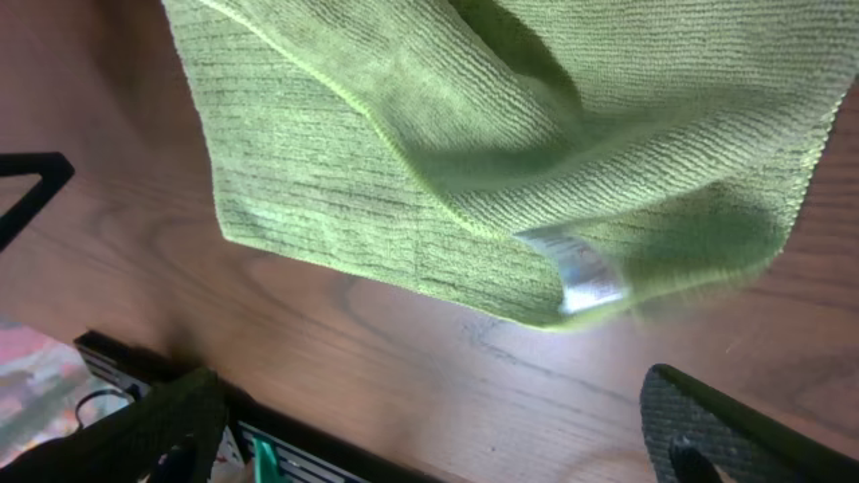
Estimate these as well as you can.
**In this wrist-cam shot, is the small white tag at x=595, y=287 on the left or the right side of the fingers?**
right

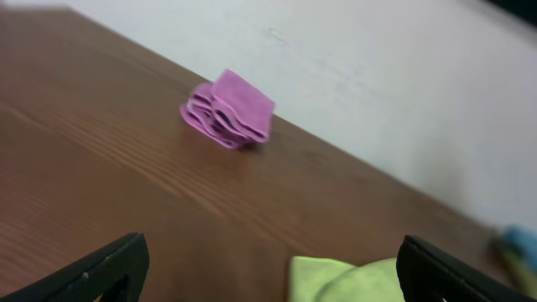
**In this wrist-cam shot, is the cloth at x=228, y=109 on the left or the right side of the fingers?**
left

